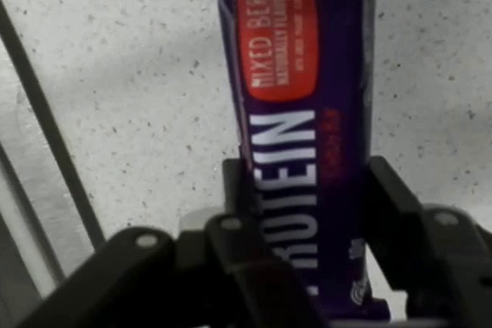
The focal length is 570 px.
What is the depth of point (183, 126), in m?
0.27
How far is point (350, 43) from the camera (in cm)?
13.6
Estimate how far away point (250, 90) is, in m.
0.14
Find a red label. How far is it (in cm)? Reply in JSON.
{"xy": [277, 14], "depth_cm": 13.3}
